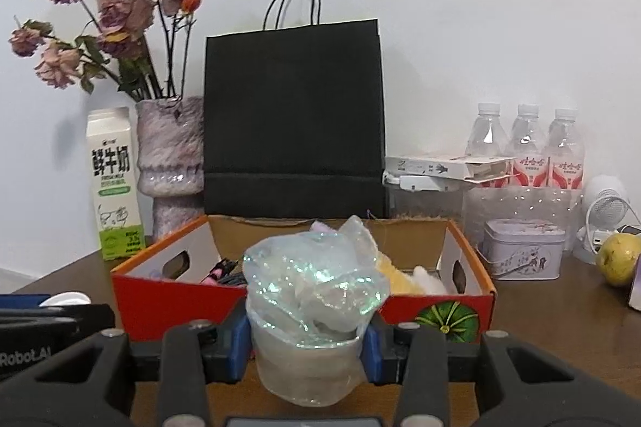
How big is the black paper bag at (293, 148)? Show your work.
Actual span ≈ 26.0 cm
Opposite edges: (292, 28), (295, 218)
Span in pixels = √((295 − 292)² + (218 − 28)²) = 190 px
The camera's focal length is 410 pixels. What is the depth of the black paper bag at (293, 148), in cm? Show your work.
Depth = focal length × actual span ÷ span in pixels = 410 × 26.0 ÷ 190 = 56.1 cm
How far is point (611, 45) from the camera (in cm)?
48.0
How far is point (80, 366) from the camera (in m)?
0.07
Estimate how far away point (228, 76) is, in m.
0.55
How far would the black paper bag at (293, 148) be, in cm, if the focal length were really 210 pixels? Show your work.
Depth = focal length × actual span ÷ span in pixels = 210 × 26.0 ÷ 190 = 28.7 cm
